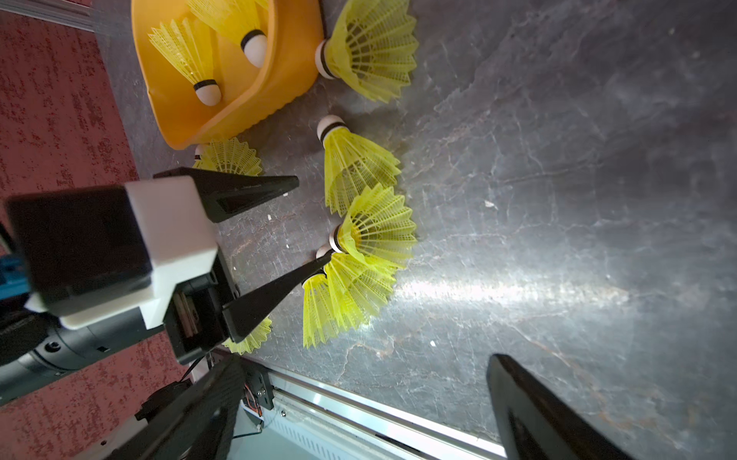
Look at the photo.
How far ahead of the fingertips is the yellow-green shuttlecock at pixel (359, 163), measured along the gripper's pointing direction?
It's 14.4 centimeters.
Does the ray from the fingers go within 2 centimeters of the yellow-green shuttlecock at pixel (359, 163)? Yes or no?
no
